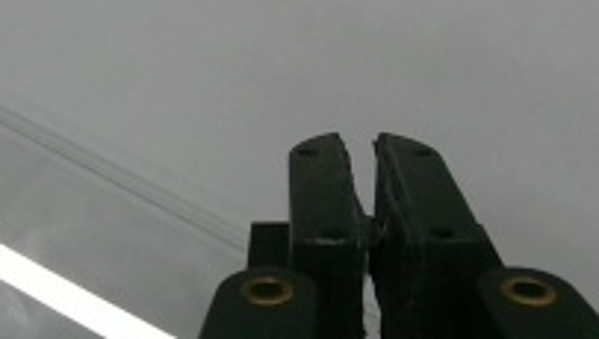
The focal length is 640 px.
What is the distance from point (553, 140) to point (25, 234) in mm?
150

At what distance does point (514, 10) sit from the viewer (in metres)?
0.21

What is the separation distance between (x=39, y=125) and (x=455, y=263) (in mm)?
137

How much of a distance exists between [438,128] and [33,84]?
119 millimetres

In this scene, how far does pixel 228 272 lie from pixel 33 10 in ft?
0.35

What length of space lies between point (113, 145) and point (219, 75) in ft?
0.12

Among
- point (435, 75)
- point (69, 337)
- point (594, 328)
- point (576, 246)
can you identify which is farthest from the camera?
point (435, 75)

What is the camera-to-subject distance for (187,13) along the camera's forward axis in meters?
0.20

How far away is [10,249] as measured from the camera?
0.525 ft

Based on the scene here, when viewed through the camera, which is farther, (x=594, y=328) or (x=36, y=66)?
(x=36, y=66)

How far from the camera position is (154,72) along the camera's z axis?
0.19m

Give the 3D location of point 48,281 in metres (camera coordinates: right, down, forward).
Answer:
(-0.061, 0.027, 0.157)

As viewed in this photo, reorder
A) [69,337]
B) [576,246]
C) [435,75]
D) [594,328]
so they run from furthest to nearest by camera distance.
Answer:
[435,75] > [576,246] > [69,337] > [594,328]

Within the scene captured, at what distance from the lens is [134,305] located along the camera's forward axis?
0.16 meters

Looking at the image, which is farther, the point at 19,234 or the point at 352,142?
the point at 352,142

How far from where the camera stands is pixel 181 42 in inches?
7.78

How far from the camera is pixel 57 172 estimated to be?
0.17 metres

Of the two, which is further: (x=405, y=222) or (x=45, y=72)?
(x=45, y=72)

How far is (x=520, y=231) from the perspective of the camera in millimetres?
174

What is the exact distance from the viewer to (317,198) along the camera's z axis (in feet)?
0.29

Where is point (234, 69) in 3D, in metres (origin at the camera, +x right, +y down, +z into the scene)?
(-0.020, -0.031, 0.194)

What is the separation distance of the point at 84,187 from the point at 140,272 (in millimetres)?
29

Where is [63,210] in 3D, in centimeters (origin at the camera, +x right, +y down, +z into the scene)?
(-6.1, 1.1, 16.6)
